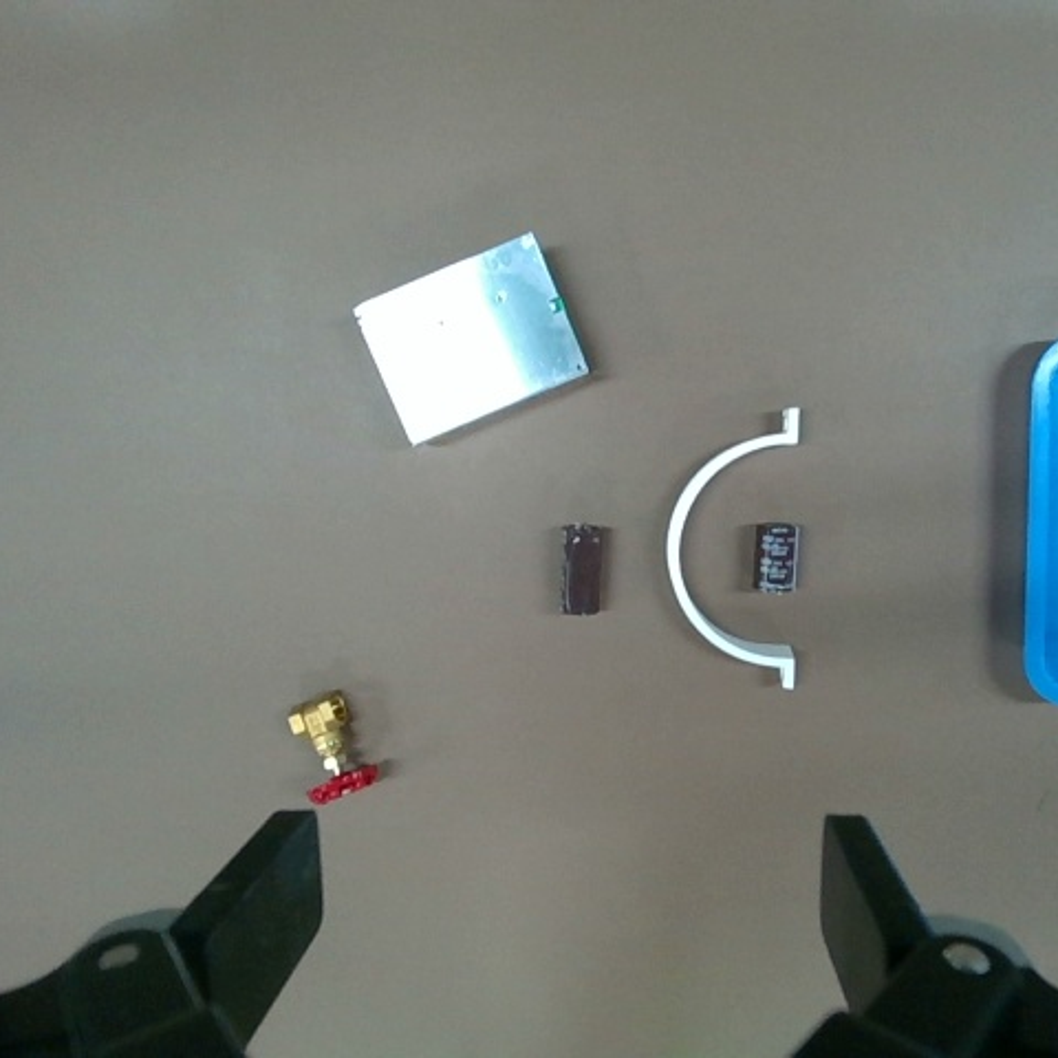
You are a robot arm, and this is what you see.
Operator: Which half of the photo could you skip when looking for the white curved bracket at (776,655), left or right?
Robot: Left.
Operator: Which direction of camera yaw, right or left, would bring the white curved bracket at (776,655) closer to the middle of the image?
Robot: Right.
